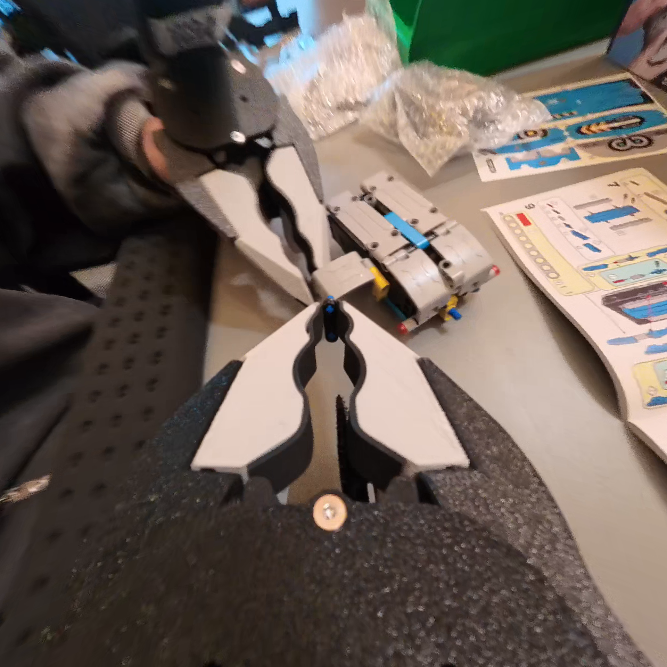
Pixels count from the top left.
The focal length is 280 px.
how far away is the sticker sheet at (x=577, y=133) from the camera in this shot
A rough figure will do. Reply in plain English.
The camera sees the sticker sheet at (x=577, y=133) at a depth of 10 in.
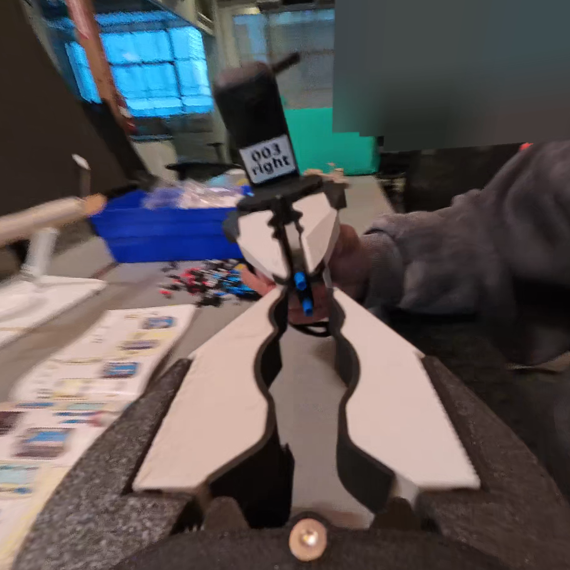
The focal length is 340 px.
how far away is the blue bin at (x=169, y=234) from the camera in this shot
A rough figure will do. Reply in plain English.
The camera sees the blue bin at (x=169, y=234) at a depth of 26 in.
